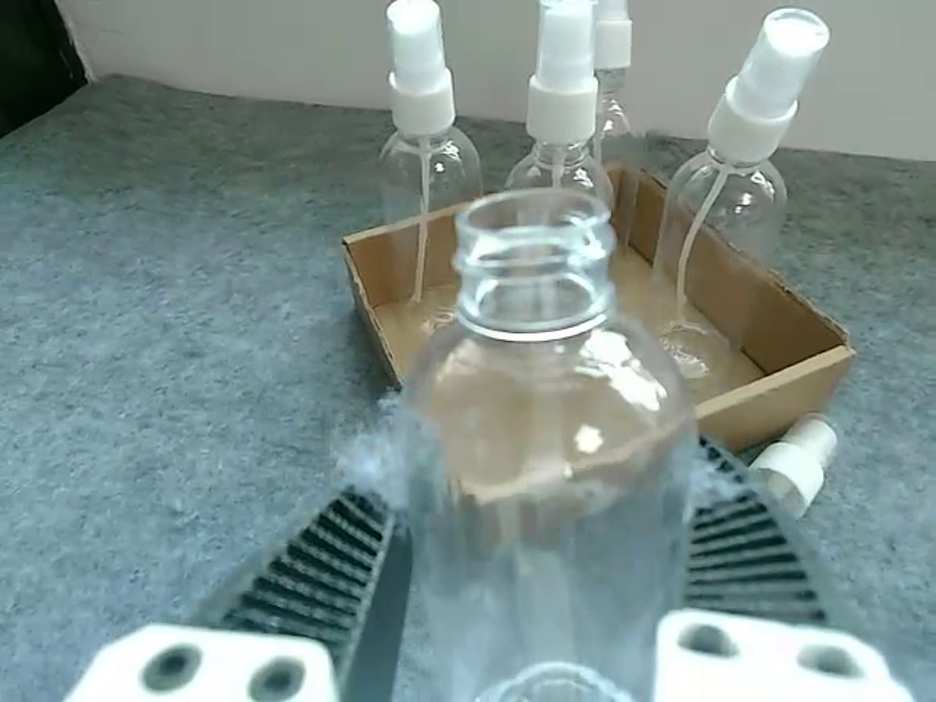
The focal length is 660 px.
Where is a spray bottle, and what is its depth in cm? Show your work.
Pixel: (430, 164)
Endpoints: (380, 154), (473, 144)
Apparent size = sqrt((473 - 380)^2 + (154 - 144)^2) = 94 px
Actual size: about 3.6 cm
Distance = focal length * actual size / apparent size = 660 * 3.6 / 94 = 25.3 cm
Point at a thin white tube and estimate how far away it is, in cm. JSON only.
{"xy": [723, 171], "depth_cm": 21.9}
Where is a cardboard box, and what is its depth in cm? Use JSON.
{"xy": [775, 391], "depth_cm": 23.3}
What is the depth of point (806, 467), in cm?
22.8
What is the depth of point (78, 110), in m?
0.502
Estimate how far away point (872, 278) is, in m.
0.325
